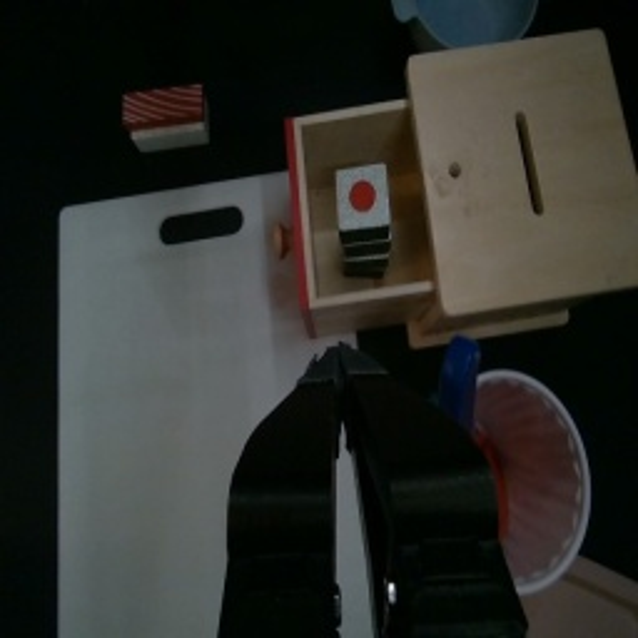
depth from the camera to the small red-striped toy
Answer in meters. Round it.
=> 0.34 metres
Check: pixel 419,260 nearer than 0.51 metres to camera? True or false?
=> true
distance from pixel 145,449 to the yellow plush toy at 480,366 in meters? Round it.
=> not visible
